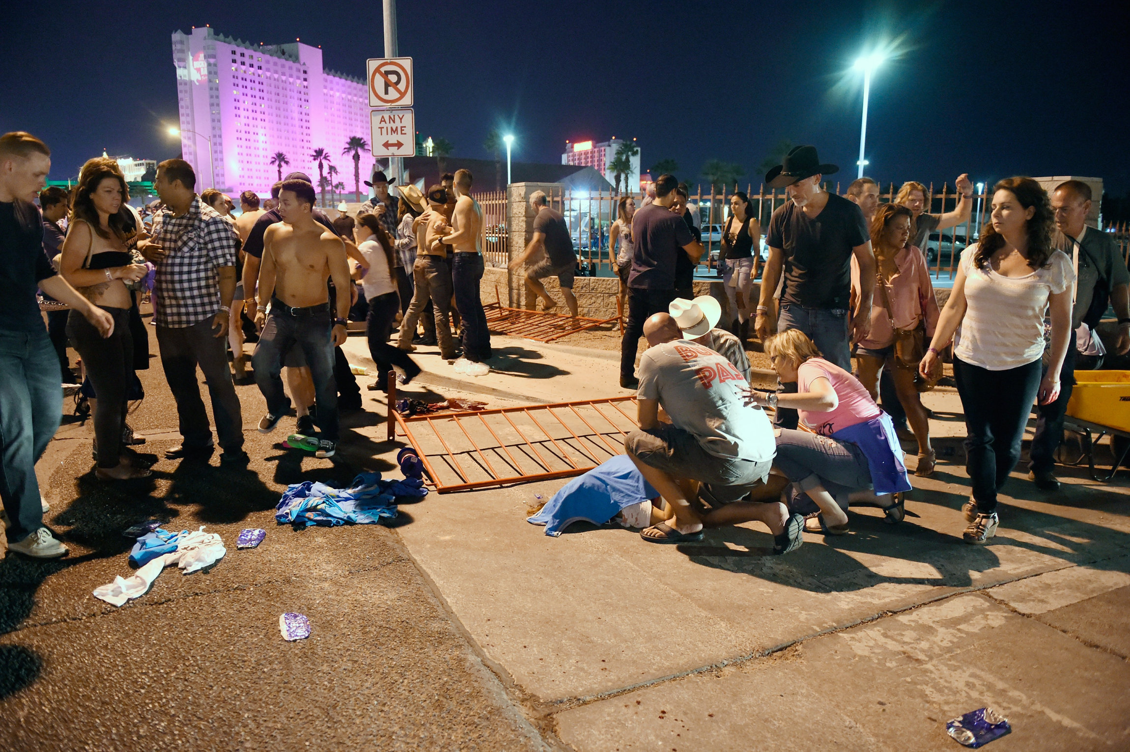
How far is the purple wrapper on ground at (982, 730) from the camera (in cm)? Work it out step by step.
Edges: (954, 738), (1002, 716)
Physical span: about 19.0 cm
Apparent span = sqrt((1002 - 954)^2 + (738 - 716)^2) = 53 px
Focal length: about 740 px
Depth = focal length * physical span / apparent span = 740 * 19.0 / 53 = 265.3 cm
